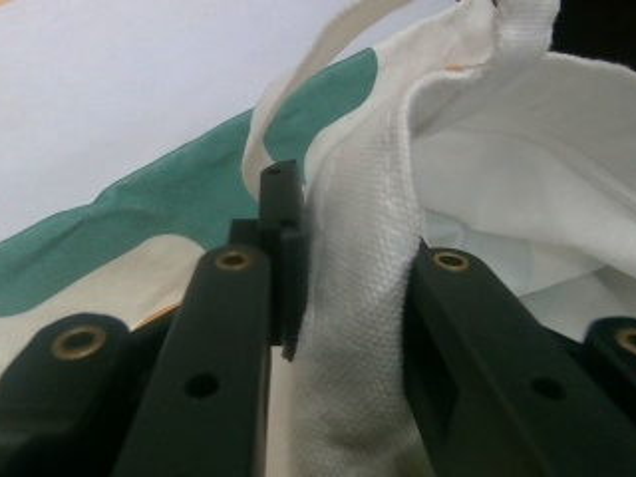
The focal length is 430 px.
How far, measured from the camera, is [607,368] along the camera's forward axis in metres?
0.065

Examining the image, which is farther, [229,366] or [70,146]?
[70,146]

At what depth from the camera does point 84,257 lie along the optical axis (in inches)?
7.49

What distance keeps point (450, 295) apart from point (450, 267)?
0.011 m

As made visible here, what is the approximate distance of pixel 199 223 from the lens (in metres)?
0.206

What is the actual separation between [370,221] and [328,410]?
4.0 centimetres

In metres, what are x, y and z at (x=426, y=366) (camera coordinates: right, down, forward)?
(0.019, 0.023, 0.078)

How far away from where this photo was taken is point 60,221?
0.634 ft

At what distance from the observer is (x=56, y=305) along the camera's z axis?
18.1 centimetres

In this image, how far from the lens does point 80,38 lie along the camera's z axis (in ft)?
0.877

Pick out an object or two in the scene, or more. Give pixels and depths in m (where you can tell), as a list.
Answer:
- strap [318, 48]
- bag [364, 299]: 0.086 m
- table [16, 120]: 0.226 m

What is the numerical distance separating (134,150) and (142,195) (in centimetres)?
4.8

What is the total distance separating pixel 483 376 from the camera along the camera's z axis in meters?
0.058

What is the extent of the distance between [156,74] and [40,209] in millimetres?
115

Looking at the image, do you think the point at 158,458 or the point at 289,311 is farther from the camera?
the point at 289,311

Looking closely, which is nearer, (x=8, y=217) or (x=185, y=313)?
(x=185, y=313)

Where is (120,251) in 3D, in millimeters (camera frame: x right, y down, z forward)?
(-92, 6, 195)

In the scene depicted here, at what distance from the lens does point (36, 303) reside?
0.588 ft
